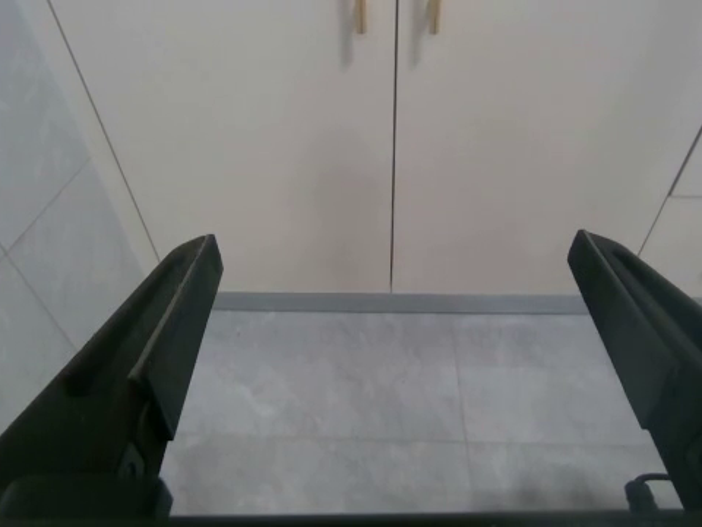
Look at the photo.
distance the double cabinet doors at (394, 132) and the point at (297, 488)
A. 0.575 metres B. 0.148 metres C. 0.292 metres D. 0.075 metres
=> A
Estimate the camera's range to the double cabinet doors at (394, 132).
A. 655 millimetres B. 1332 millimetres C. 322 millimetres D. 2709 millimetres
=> A
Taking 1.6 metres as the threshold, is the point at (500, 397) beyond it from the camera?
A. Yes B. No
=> B
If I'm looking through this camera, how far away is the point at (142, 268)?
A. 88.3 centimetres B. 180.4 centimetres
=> A
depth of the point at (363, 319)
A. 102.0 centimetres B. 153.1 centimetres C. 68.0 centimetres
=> A
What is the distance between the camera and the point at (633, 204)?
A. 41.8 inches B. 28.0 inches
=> B
